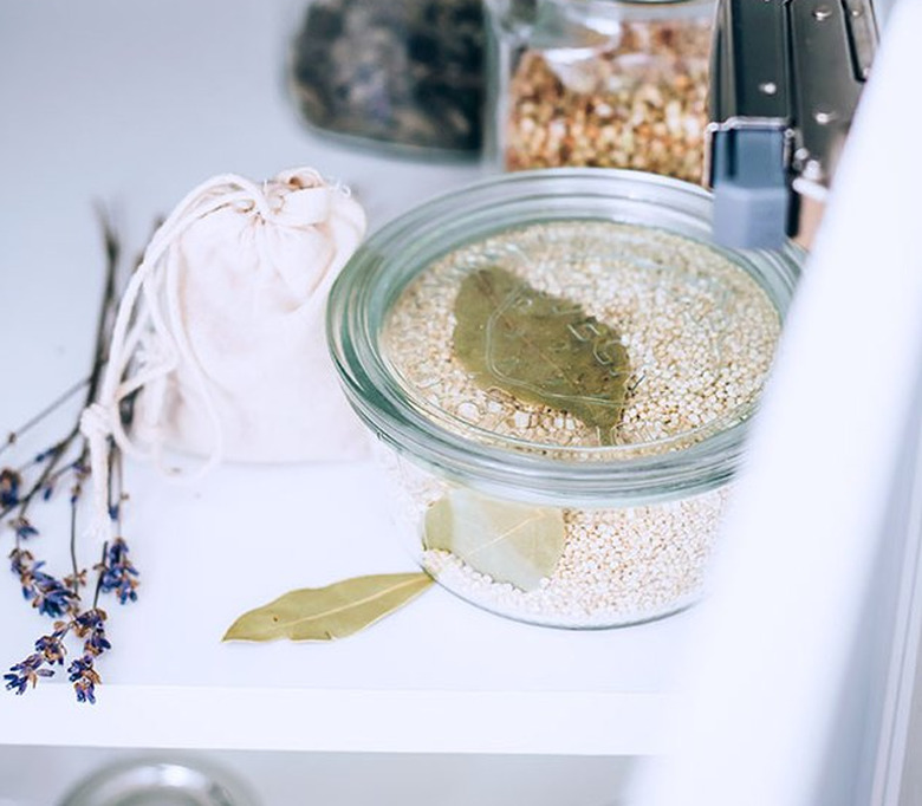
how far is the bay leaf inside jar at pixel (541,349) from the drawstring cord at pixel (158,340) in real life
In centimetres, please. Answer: 9.6 cm
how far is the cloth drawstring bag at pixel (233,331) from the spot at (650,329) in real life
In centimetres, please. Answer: 10.1 cm
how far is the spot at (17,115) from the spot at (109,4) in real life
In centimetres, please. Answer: 6.2 cm
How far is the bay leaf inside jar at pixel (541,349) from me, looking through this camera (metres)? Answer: 0.486 m
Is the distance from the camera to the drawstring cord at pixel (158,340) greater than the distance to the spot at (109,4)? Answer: no
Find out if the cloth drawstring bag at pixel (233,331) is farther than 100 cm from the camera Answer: no
